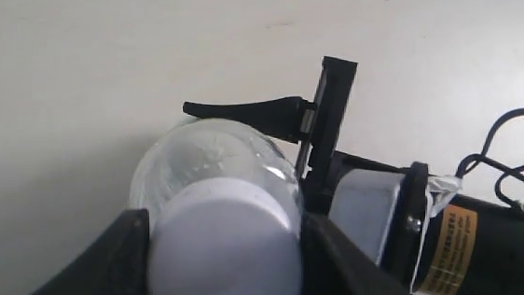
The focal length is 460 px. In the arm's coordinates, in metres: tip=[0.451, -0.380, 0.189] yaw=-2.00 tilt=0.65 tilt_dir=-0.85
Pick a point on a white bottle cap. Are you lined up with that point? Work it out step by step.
White bottle cap: pixel (226, 260)
Spot straight below the gripper: (135, 235)
Offset right in the picture: about -0.007 m, after correcting for the viewing angle (in raw pixels, the point is right of the landing spot)
Offset up in the picture: about -0.002 m
Picture right, in the arm's axes = (cos(yaw), sin(yaw)) = (cos(-2.00), sin(-2.00)) = (-0.416, -0.909)
Picture up, in the arm's axes = (-sin(yaw), cos(yaw)) = (0.909, -0.416)
Move = offset right * picture right + offset up * picture up = -0.007 * (-0.416, -0.909) + (-0.002) * (0.909, -0.416) = (0.001, 0.007) m
Target = tip + move = (0.451, -0.380) + (0.001, 0.007) = (0.452, -0.373) m
Length of the move = sqrt(0.001^2 + 0.007^2) = 0.007 m
Lined up (within 0.02 m)? 0.007 < 0.02, so yes
